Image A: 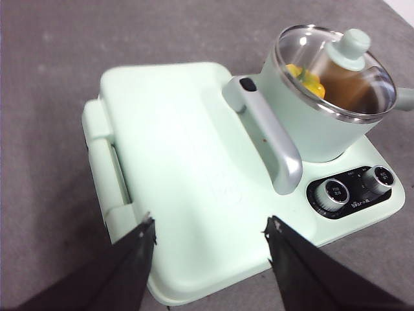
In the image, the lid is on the right.
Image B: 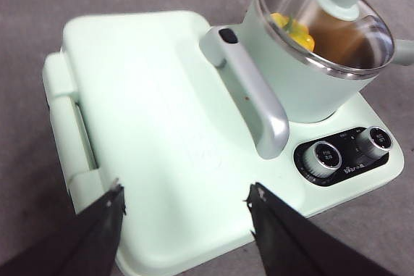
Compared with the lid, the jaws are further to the left in the image.
